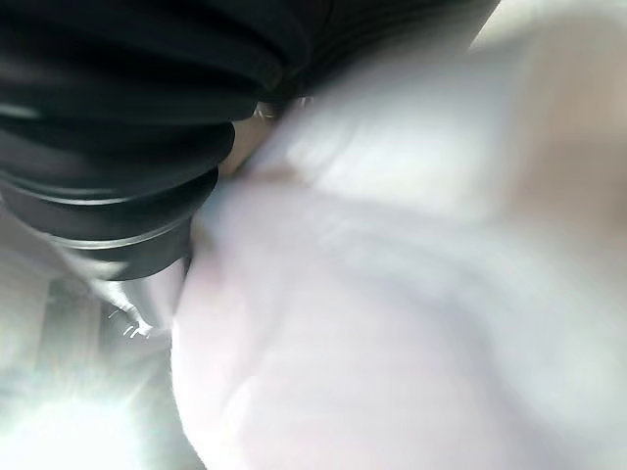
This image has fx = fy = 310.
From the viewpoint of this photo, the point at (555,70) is 110 mm away.
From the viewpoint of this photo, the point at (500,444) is 82 mm away.
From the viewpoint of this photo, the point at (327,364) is 90 mm away.
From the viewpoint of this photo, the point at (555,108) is 106 mm away.
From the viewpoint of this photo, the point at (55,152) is 40 mm away.
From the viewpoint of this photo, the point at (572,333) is 88 mm away.
